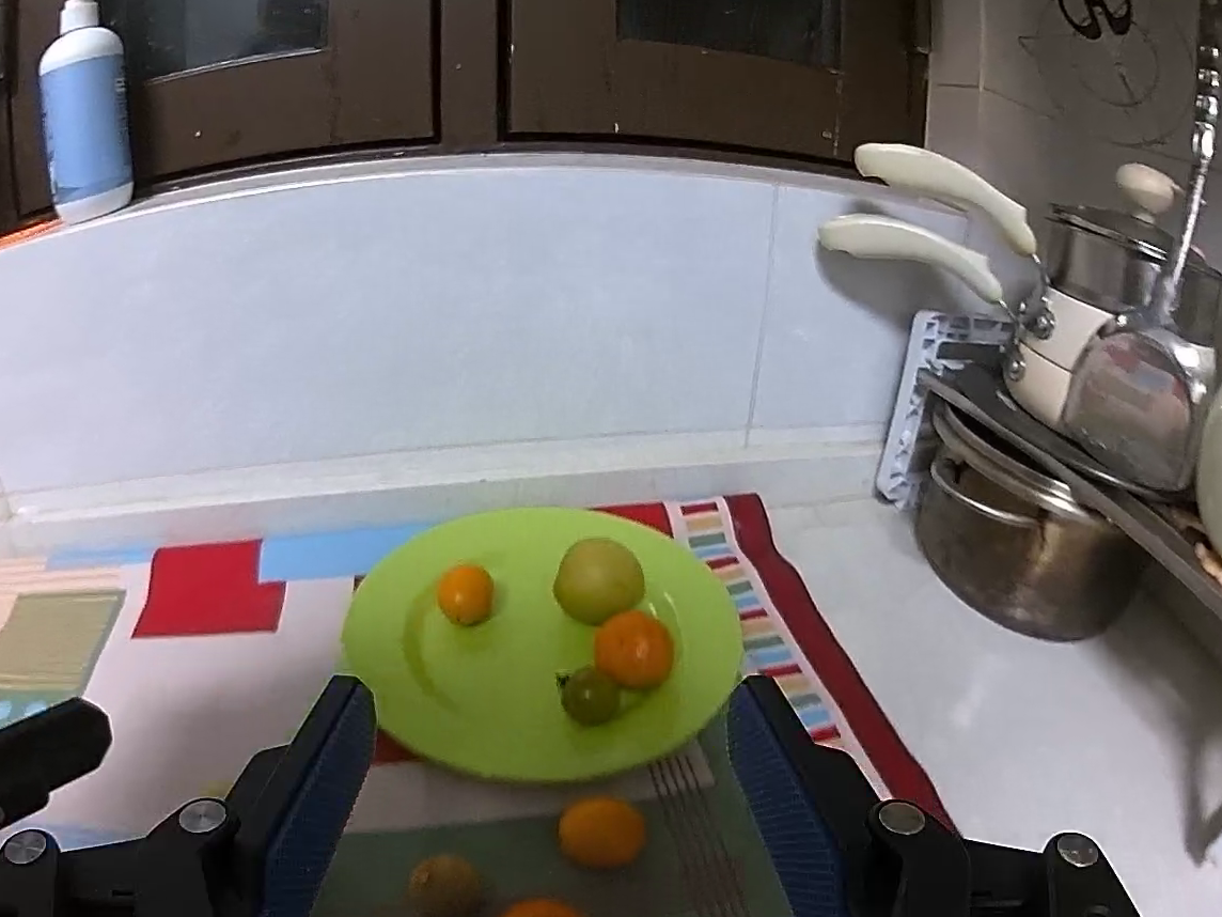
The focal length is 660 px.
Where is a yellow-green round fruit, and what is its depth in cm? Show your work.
Pixel: (597, 579)
Edges: (556, 598), (637, 559)
Apparent size = √((637 - 556)² + (598 - 559)²) = 90 px
Physical size ≈ 5.0 cm
Depth = focal length · physical size / apparent size = 660 · 5.0 / 90 = 36.7 cm
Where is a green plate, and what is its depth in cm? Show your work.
Pixel: (467, 695)
Edges: (343, 644), (740, 644)
Apparent size = 740 - 343 = 397 px
Physical size ≈ 21.5 cm
Depth = focal length · physical size / apparent size = 660 · 21.5 / 397 = 35.7 cm
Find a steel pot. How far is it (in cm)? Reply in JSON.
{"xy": [1001, 530], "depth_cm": 35.2}
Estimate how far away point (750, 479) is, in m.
0.48
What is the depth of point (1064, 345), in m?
0.31
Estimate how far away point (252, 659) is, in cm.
35.0
